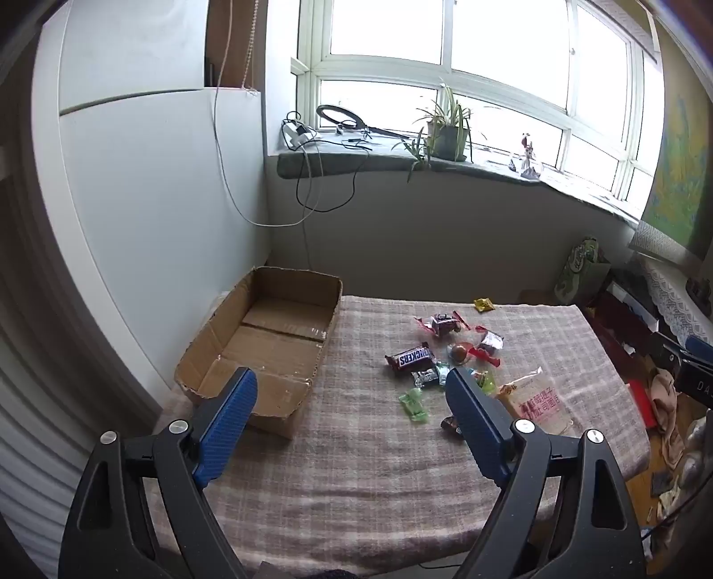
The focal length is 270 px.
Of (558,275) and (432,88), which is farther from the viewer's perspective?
(432,88)

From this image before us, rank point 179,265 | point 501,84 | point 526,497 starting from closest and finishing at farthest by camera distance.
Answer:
1. point 526,497
2. point 179,265
3. point 501,84

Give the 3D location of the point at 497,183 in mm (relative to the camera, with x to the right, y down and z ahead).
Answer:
(450, -346, 709)

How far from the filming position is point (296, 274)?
0.46 m

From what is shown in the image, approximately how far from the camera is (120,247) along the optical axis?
234 mm

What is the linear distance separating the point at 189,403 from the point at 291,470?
0.17 m

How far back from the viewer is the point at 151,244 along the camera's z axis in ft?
0.98

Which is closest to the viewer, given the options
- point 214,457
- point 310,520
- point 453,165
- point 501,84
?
point 214,457

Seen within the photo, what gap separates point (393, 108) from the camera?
122.2cm

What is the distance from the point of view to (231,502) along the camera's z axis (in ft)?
0.72

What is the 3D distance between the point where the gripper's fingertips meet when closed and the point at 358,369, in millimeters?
264

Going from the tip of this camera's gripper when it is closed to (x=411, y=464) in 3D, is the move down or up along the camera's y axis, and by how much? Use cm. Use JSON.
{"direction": "down", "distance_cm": 16.3}

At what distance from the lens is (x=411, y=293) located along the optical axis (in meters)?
0.97

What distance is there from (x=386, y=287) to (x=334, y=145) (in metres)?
0.51

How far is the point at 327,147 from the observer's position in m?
0.74

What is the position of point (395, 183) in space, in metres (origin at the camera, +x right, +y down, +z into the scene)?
(0.126, -0.322, 0.735)

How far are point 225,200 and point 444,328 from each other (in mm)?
497

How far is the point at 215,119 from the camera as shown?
1.308ft

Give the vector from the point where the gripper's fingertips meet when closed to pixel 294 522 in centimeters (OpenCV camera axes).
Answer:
(-6.0, 20.5, 8.0)

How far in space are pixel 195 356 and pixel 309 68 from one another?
144.2 centimetres

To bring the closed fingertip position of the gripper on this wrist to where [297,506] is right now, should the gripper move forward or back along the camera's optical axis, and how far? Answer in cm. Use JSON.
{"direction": "forward", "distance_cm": 9.6}

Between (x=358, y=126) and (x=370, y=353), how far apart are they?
1.22 metres

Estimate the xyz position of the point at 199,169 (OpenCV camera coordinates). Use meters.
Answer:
(-0.266, -0.221, 0.390)

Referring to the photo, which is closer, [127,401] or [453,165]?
[127,401]

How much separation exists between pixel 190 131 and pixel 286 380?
0.43m

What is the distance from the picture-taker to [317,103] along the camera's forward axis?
3.883ft

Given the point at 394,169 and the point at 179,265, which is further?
the point at 394,169
